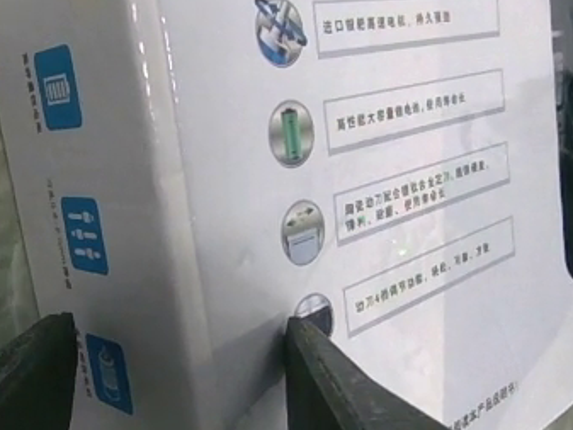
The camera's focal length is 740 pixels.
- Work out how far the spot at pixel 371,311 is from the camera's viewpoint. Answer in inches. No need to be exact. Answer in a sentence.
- Looking through the camera, the spot at pixel 371,311 is about 7 in away.
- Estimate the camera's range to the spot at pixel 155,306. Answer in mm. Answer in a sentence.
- The range from the camera to the spot at pixel 155,306 is 132 mm.
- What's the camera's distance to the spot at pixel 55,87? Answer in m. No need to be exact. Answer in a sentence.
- The camera sees the spot at pixel 55,87 at a depth of 0.14 m.
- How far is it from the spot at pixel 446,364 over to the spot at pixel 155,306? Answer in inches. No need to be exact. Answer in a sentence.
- distance from the spot at pixel 446,364 to the spot at pixel 155,306 is roughly 4 in
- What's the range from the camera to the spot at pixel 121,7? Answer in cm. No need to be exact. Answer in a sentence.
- The z-distance from the camera to the spot at pixel 121,7 is 12 cm.
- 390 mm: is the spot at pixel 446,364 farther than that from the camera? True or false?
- false
